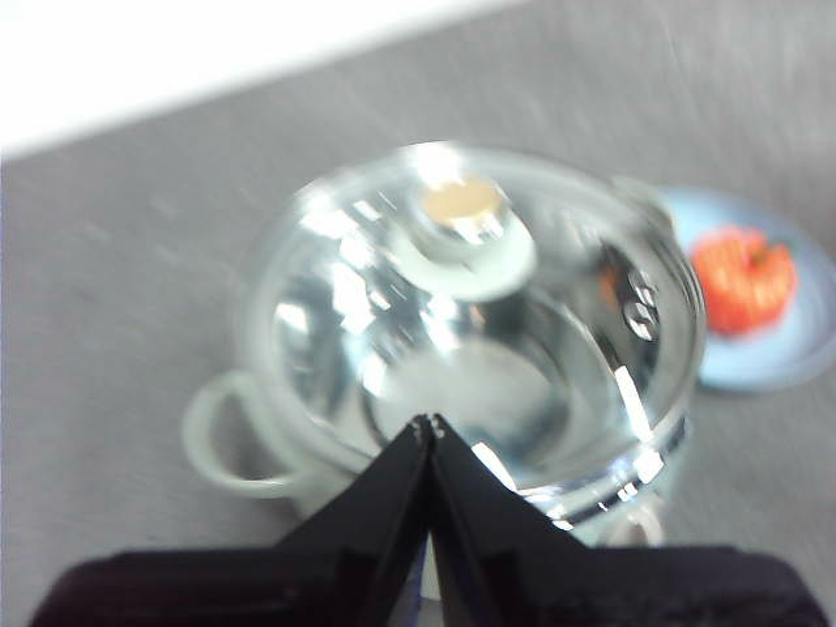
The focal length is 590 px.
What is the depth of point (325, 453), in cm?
26.0
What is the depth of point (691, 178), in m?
0.597
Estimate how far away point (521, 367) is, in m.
0.437
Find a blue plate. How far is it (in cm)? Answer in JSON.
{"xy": [779, 355], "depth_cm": 44.1}
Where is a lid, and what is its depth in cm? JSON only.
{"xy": [483, 288], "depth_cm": 27.5}
